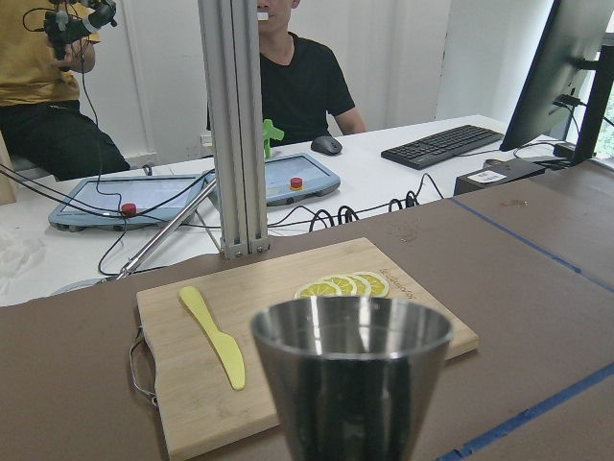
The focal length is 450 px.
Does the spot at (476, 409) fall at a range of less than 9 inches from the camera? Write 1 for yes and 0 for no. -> 0
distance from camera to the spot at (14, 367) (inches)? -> In camera coordinates, the spot at (14, 367) has a depth of 18.3 inches.
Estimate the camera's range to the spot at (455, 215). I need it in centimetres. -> The depth of the spot at (455, 215) is 76.4 centimetres.
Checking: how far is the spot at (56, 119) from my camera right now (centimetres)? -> The camera is separated from the spot at (56, 119) by 132.0 centimetres.
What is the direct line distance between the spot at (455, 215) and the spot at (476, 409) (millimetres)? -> The Euclidean distance from the spot at (455, 215) to the spot at (476, 409) measures 407 millimetres.
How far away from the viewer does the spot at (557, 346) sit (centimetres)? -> The range from the camera to the spot at (557, 346) is 49.3 centimetres.
